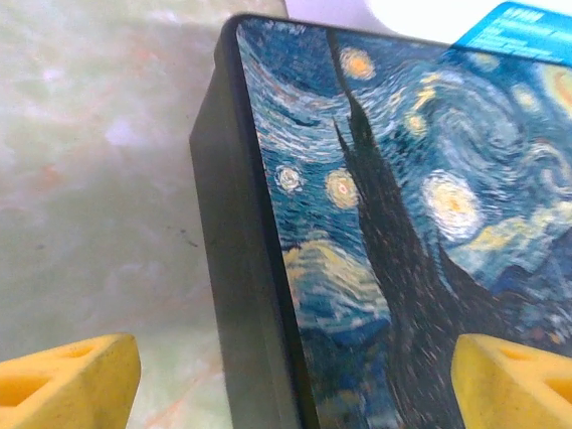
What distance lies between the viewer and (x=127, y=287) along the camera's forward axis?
186 millimetres

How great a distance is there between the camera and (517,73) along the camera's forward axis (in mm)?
222

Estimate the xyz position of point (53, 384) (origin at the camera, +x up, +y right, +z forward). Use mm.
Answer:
(-29, -40, 68)

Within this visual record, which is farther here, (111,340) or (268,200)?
(268,200)

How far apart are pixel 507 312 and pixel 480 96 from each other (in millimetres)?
110

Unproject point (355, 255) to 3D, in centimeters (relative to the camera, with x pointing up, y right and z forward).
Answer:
(-1.4, 2.4, 13.8)

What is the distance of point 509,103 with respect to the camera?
0.684 feet

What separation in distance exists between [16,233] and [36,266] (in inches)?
0.69

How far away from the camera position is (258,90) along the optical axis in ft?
0.48

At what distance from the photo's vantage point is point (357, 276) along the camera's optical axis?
0.446 ft

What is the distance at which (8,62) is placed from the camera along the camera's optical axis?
19.8cm

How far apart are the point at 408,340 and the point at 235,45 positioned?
12.4cm

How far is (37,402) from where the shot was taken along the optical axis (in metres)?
0.06

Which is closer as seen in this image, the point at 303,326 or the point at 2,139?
the point at 303,326

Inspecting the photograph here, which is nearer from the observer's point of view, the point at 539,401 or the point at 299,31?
the point at 539,401

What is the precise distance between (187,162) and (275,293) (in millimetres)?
120

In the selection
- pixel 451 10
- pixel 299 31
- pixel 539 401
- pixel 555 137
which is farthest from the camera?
pixel 555 137

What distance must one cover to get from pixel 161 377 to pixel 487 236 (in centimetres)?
15.6

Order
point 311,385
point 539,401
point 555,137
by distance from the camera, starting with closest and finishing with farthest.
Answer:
point 539,401
point 311,385
point 555,137

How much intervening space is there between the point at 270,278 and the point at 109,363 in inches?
2.13

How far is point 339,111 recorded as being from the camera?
0.519 feet

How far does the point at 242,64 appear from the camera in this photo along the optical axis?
0.15m

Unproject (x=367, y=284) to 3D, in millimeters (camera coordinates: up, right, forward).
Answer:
(-24, 28, 136)
